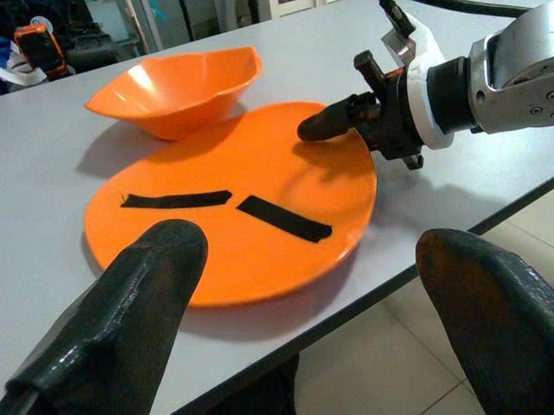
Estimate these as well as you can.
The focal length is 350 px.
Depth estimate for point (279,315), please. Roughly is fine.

roughly 20 centimetres

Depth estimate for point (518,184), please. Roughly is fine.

roughly 26 centimetres

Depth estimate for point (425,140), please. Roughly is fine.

roughly 24 centimetres

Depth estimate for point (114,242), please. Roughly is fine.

roughly 26 centimetres

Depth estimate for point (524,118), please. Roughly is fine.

roughly 20 centimetres

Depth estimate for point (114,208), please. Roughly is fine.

roughly 29 centimetres

